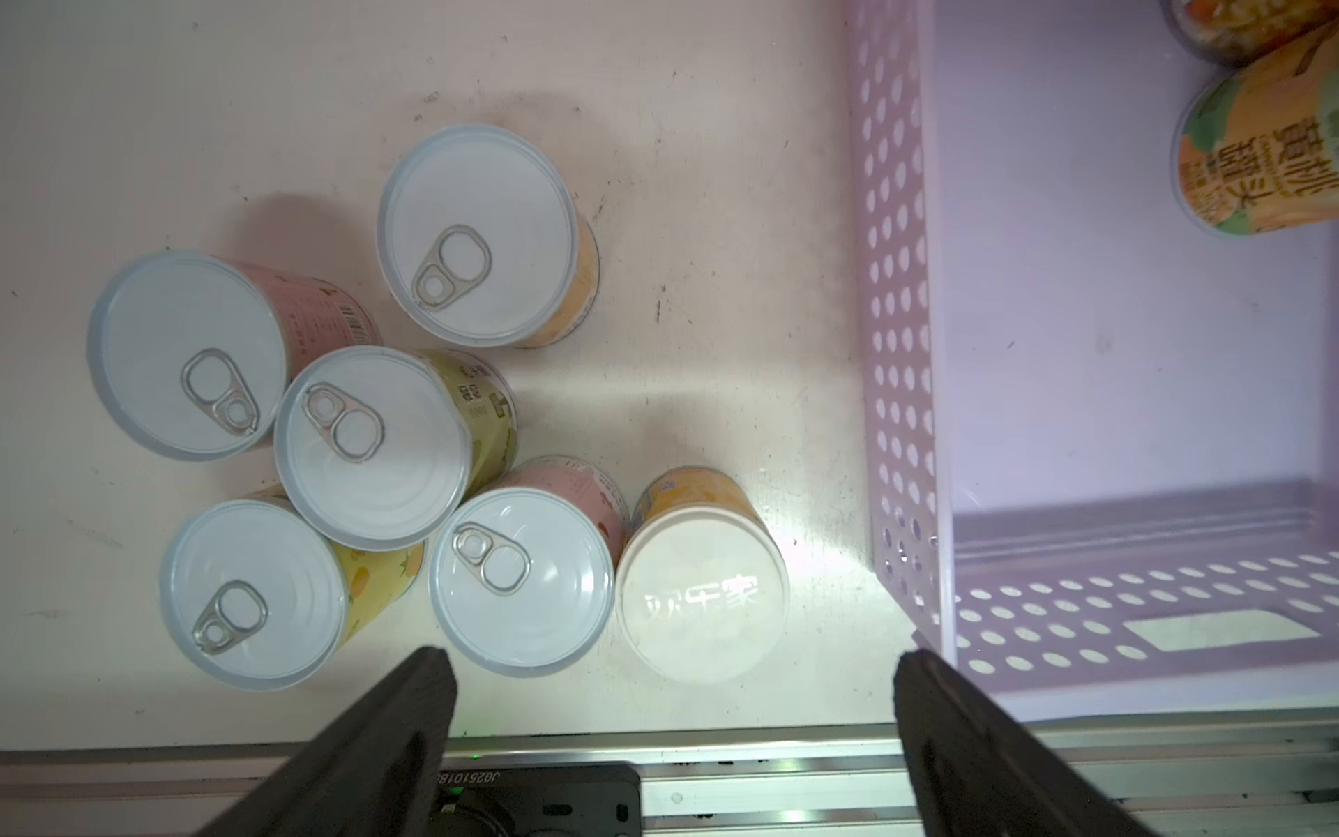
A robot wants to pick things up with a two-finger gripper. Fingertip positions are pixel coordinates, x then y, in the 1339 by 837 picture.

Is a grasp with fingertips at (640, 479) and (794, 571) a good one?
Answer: Yes

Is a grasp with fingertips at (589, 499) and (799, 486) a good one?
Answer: No

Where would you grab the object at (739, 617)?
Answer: [[598, 580], [795, 548]]

